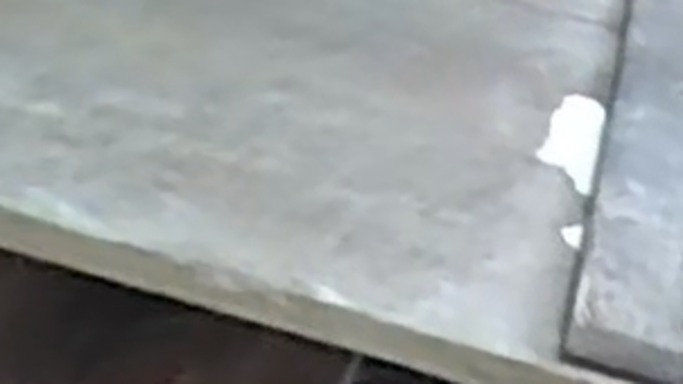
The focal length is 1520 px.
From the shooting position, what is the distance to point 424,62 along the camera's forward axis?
2.707 ft

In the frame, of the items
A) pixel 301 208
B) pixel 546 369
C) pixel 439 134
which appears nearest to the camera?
pixel 546 369

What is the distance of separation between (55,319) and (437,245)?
206 mm

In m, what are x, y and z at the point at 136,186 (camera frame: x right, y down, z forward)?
(-0.086, -0.002, 0.641)

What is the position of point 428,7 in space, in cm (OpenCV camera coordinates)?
(5.1, -10.8, 88.9)

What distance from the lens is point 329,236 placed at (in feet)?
2.083

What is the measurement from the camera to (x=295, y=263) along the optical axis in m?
0.612

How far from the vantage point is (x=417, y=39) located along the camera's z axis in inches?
33.29

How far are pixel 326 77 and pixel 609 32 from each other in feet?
0.731

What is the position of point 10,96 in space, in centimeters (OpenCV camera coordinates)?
(-14.9, -4.3, 68.7)

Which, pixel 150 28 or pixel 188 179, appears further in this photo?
pixel 150 28

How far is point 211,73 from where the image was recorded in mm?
746

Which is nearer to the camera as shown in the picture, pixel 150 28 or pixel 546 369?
pixel 546 369

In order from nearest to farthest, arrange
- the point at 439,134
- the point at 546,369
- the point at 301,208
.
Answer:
the point at 546,369
the point at 301,208
the point at 439,134

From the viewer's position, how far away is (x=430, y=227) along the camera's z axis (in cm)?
65.9

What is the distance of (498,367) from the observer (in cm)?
58.6

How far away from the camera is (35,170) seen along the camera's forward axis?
24.97 inches

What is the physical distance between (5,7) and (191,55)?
92mm

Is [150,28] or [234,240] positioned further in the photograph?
[150,28]

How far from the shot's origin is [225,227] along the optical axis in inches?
24.62

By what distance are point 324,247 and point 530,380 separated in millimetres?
102

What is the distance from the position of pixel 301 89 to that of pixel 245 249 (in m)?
0.164

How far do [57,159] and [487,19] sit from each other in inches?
13.07
